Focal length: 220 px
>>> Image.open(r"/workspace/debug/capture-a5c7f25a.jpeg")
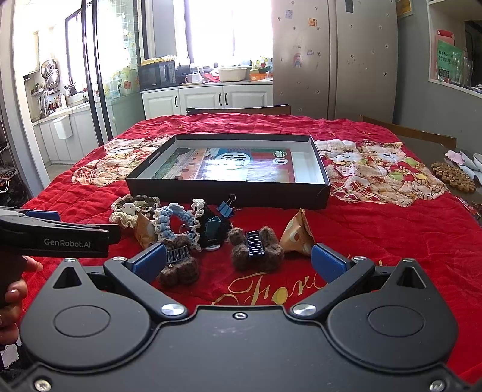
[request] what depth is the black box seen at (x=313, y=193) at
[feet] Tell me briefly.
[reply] About 1.0ft.
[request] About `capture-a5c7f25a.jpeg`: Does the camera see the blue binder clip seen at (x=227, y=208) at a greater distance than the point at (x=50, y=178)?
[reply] Nope
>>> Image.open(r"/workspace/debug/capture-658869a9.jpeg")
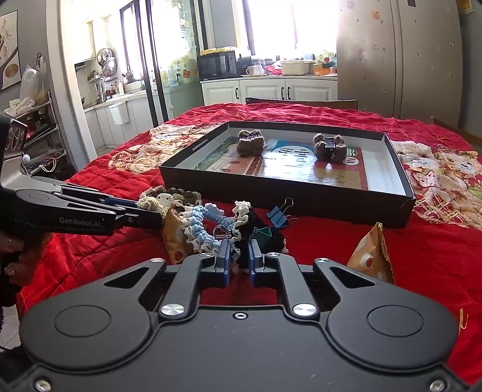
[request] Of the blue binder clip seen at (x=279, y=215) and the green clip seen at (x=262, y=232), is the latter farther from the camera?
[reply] Nope
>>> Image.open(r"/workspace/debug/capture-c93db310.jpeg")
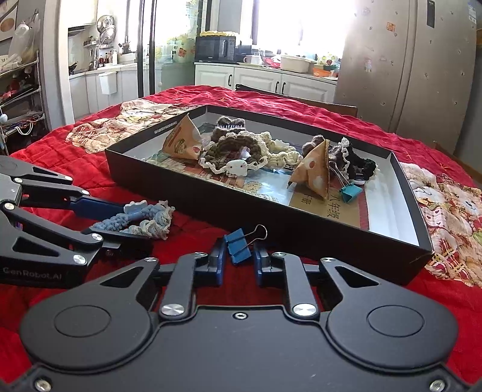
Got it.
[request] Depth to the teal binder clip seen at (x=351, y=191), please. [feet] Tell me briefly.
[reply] That's 0.7ft.
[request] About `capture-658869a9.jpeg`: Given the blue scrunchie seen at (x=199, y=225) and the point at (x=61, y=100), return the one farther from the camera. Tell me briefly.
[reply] The point at (x=61, y=100) is further.
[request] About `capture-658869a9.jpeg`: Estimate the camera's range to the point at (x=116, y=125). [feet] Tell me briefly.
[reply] Roughly 9.4ft.
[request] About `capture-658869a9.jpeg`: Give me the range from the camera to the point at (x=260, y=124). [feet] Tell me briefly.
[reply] It's 1.4ft away.
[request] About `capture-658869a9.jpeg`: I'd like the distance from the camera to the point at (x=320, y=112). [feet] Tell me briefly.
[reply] 2.0ft from the camera.
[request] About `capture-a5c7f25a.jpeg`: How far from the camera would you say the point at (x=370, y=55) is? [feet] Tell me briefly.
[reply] Approximately 3.7ft.
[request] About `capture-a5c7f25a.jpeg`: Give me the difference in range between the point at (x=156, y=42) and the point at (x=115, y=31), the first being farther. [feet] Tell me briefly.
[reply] Around 1.4ft deeper.
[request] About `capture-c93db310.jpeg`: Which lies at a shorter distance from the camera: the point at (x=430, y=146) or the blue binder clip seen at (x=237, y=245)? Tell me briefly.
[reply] The blue binder clip seen at (x=237, y=245), it seems.
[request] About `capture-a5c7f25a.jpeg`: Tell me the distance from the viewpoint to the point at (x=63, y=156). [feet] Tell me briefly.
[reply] It's roughly 8.3ft from the lens.
